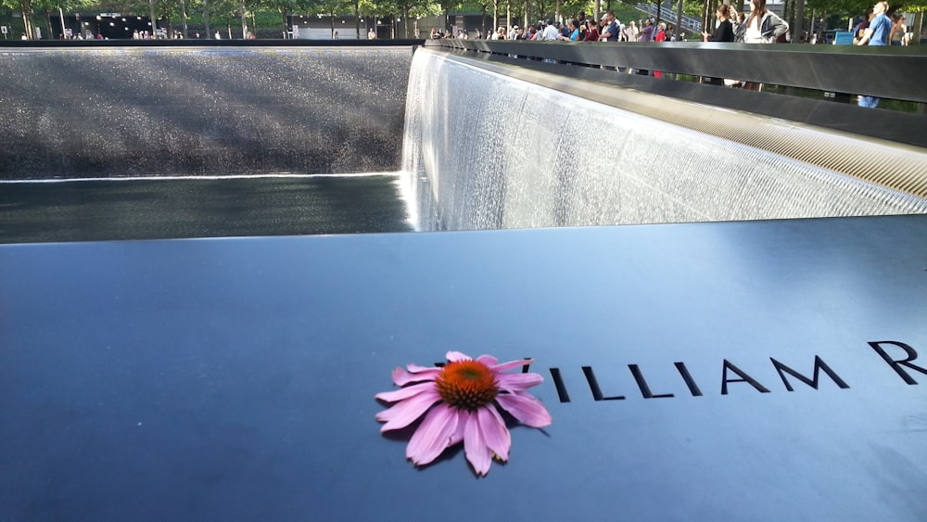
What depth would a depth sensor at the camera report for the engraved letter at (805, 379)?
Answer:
69.5 cm
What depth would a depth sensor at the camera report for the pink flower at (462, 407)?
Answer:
67.2 cm
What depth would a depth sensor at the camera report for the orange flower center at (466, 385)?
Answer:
66.6 cm
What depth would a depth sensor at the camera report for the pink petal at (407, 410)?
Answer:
64.9 cm
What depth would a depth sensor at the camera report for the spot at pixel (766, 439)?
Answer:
64.0 cm
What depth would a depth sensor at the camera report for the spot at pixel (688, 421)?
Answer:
65.3 cm
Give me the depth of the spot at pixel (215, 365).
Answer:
69.3 cm
